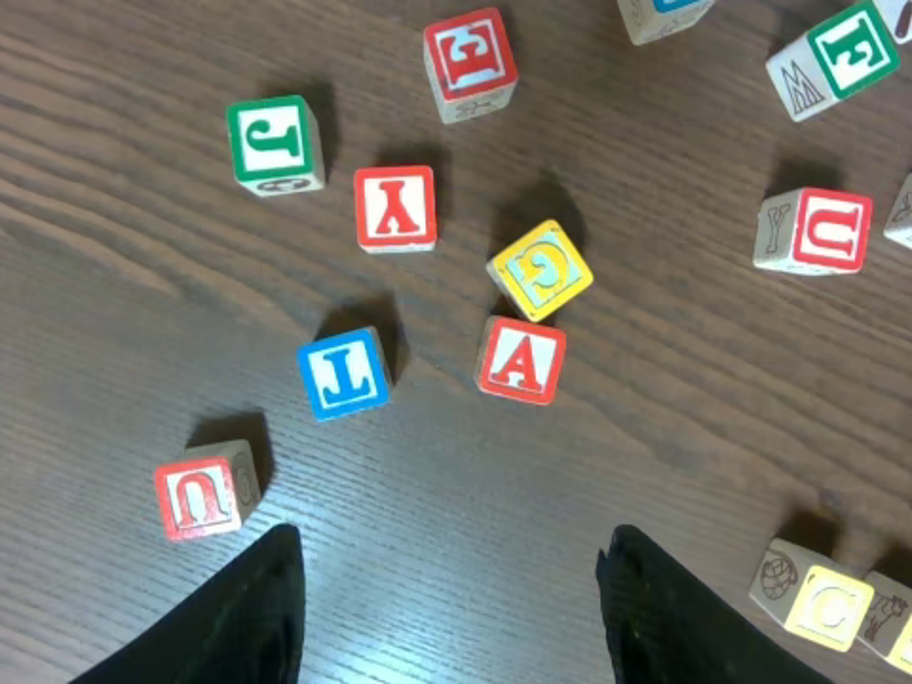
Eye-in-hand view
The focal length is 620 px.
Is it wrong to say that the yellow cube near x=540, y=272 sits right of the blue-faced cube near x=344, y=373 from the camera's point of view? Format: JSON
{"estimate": "no"}
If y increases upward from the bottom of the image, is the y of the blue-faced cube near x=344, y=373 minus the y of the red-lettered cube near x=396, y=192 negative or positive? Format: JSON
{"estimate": "negative"}
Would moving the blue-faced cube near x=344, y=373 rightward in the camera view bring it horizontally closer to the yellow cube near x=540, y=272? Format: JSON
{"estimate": "yes"}
